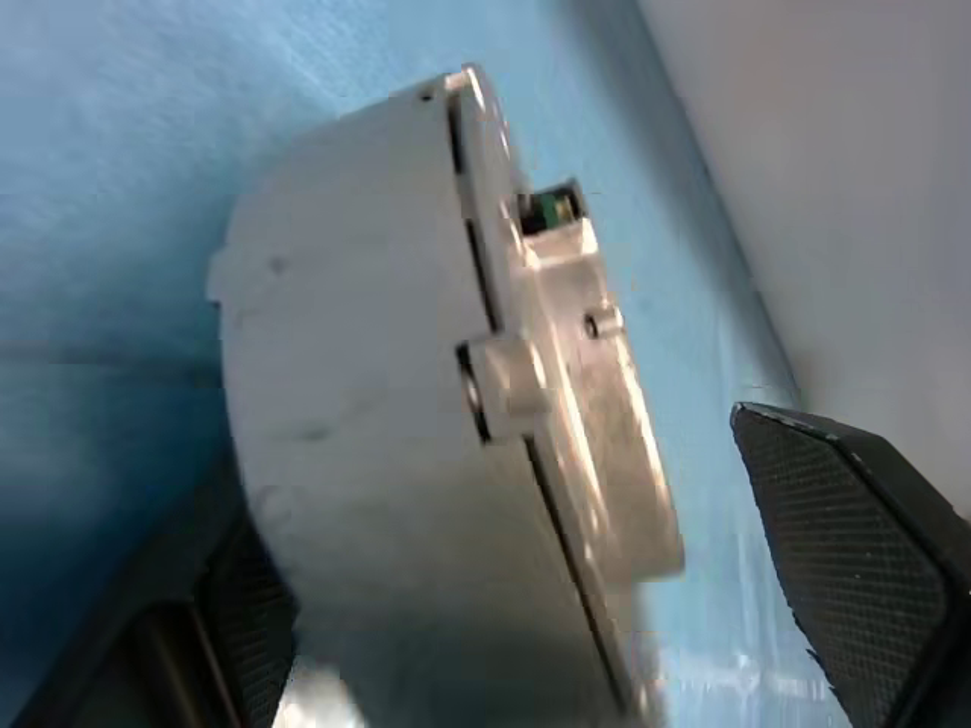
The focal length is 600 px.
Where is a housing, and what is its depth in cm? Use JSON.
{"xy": [351, 426], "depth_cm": 6.0}
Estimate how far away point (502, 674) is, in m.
0.064
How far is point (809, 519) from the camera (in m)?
0.082
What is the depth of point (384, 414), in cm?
6.0
